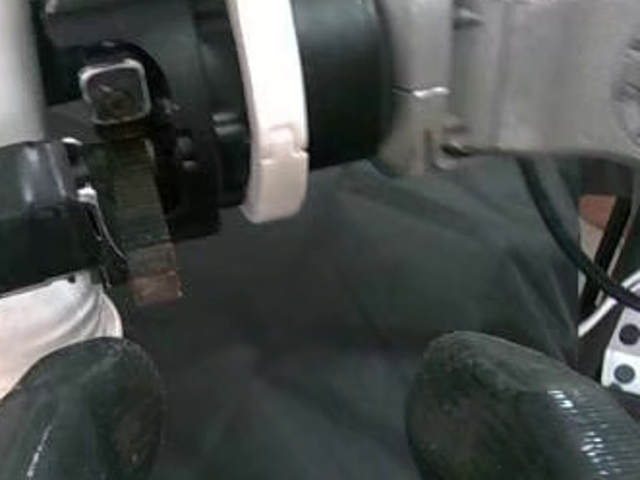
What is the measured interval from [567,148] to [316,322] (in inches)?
4.99

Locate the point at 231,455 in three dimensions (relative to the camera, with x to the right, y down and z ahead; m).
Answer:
(-0.028, 0.069, 0.244)

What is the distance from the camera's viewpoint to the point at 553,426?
7.0 cm

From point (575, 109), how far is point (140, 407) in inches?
4.88

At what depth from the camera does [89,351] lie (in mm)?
90

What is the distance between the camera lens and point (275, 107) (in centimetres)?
15.6

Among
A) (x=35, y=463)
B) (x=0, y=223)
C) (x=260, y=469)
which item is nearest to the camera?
(x=35, y=463)

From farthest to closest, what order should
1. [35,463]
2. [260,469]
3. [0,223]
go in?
[260,469]
[0,223]
[35,463]

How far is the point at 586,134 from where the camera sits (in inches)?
7.12

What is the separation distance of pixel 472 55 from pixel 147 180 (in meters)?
0.072

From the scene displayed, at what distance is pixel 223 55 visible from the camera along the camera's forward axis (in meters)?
0.153

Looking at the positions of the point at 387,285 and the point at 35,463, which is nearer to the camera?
the point at 35,463

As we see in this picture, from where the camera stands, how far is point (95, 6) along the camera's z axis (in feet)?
0.474

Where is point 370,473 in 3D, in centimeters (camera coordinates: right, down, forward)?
(1.6, 7.3, 24.4)

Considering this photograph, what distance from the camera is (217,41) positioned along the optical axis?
6.03 inches

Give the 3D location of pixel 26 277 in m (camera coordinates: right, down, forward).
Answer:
(-0.054, 0.007, 0.140)

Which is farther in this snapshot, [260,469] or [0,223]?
[260,469]

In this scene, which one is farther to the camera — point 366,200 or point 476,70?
point 366,200

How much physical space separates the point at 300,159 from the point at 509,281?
165mm

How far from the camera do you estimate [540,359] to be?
0.086 metres

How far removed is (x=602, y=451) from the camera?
0.220ft

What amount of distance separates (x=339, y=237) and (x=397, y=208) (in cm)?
2.9

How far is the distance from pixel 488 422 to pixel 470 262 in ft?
0.777
